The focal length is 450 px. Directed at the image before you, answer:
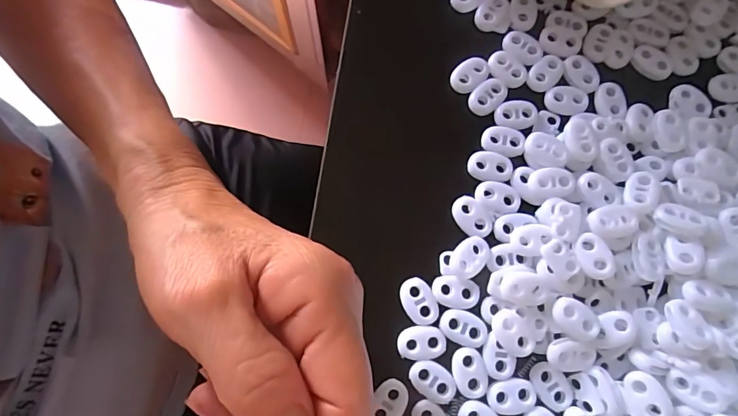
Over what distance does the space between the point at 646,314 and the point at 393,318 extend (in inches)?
4.69

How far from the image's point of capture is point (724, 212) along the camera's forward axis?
213 mm

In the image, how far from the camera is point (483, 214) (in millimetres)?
224

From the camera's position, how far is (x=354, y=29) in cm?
35.7

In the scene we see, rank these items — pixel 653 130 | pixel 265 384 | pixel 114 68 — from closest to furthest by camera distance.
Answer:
pixel 265 384
pixel 114 68
pixel 653 130

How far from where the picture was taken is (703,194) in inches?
8.52

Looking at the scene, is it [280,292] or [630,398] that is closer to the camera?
[280,292]

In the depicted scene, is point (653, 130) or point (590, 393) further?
point (653, 130)

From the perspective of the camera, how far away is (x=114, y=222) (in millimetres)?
282

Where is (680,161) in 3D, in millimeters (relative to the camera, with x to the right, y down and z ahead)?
(157, -23, 227)

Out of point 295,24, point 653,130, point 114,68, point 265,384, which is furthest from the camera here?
point 295,24

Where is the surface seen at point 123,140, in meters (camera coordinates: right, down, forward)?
(-0.097, -0.027, 0.179)

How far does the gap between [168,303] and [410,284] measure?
11.6 cm

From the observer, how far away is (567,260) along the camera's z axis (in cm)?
20.9

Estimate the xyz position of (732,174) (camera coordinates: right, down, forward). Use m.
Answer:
(0.175, -0.016, 0.216)

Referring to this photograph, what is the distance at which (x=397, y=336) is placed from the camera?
8.40 inches

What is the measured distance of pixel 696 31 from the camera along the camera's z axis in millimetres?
248

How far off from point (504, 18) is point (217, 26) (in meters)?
0.987

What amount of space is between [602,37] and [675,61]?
1.66 inches

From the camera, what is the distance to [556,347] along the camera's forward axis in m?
0.206

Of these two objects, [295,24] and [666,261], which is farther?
[295,24]

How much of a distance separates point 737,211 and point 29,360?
354 mm

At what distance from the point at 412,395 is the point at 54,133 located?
270 mm
